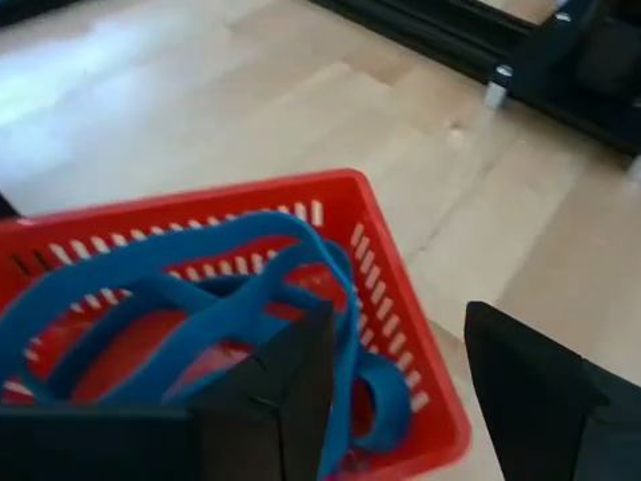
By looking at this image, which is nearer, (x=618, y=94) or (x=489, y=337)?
(x=489, y=337)

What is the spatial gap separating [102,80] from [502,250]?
25.2 centimetres

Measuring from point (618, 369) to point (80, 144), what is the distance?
0.921 feet

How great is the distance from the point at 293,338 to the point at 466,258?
0.481 feet

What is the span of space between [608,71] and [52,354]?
1.039ft

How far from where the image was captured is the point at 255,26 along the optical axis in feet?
1.081

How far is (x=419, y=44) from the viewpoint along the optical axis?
1.008 feet

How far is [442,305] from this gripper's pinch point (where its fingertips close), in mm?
91

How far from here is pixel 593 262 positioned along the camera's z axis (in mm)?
206

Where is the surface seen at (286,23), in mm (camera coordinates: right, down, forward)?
(-25, -166, 334)

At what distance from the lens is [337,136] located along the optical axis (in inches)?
10.10

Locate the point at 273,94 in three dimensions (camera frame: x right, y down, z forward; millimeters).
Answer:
(-29, -93, 278)

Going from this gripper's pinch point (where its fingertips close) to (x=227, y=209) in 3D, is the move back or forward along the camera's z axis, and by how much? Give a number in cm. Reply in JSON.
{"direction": "forward", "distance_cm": 6.1}

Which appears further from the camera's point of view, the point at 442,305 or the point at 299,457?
the point at 442,305

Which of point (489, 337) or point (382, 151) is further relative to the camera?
point (382, 151)

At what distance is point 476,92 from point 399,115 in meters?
0.061

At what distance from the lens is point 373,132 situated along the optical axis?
0.260 metres

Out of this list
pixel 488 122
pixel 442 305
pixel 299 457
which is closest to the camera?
pixel 299 457

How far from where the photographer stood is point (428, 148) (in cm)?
25.3

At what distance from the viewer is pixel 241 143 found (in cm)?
24.8

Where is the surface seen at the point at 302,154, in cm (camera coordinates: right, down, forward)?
(-0.9, -4.8, 24.5)

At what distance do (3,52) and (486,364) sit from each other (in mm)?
337

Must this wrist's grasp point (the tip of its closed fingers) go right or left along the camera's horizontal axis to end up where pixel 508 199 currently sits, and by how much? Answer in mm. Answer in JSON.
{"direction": "right", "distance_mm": 84}

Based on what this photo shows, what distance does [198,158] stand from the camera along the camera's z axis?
239 mm

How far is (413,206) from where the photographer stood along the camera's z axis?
22.6 centimetres

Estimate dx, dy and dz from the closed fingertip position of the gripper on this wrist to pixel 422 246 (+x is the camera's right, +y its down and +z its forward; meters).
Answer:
(0.031, -0.017, 0.102)

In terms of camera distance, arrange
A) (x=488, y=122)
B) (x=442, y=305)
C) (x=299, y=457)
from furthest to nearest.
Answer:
(x=488, y=122)
(x=442, y=305)
(x=299, y=457)
